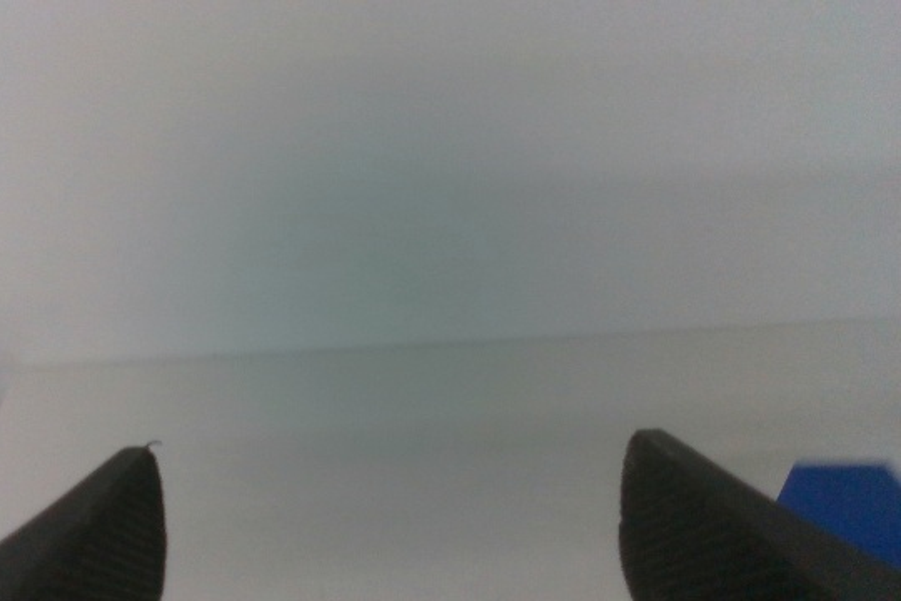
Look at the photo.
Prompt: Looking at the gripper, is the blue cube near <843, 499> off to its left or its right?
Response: Right.

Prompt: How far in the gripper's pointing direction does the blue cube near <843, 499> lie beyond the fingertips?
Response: 20.4 cm.

